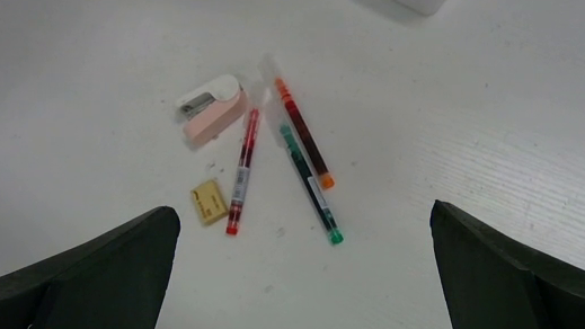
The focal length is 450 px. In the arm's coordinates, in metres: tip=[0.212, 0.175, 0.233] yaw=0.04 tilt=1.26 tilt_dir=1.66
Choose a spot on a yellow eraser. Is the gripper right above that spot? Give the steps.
Yellow eraser: pixel (207, 198)
Where the gripper would land: (363, 282)
Error right in the image ≈ -0.126 m
Error up in the image ≈ 0.071 m
Image right, in the arm's axes = (cos(yaw), sin(yaw)) = (cos(0.04), sin(0.04)) = (0.999, 0.040)
Image up, in the arm's axes = (-sin(yaw), cos(yaw)) = (-0.040, 0.999)
Move = error right · image right + error up · image up = -0.126 · (0.999, 0.040) + 0.071 · (-0.040, 0.999) = (-0.129, 0.066) m
Goal = tip + move = (0.212, 0.175) + (-0.129, 0.066) = (0.083, 0.241) m
Distance to move = √((-0.129)² + 0.066²) = 0.145 m
Lined up (within 0.02 m)? 0.145 ≥ 0.02, so no
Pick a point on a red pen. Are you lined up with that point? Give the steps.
Red pen: pixel (253, 115)
Where the gripper would land: (363, 282)
Error right in the image ≈ -0.090 m
Error up in the image ≈ 0.146 m
Image right, in the arm's axes = (cos(yaw), sin(yaw)) = (cos(0.04), sin(0.04)) = (0.999, 0.040)
Image up, in the arm's axes = (-sin(yaw), cos(yaw)) = (-0.040, 0.999)
Move = error right · image right + error up · image up = -0.090 · (0.999, 0.040) + 0.146 · (-0.040, 0.999) = (-0.096, 0.142) m
Goal = tip + move = (0.212, 0.175) + (-0.096, 0.142) = (0.116, 0.317) m
Distance to move = √((-0.096)² + 0.142²) = 0.171 m
Lined up (within 0.02 m)? 0.171 ≥ 0.02, so no
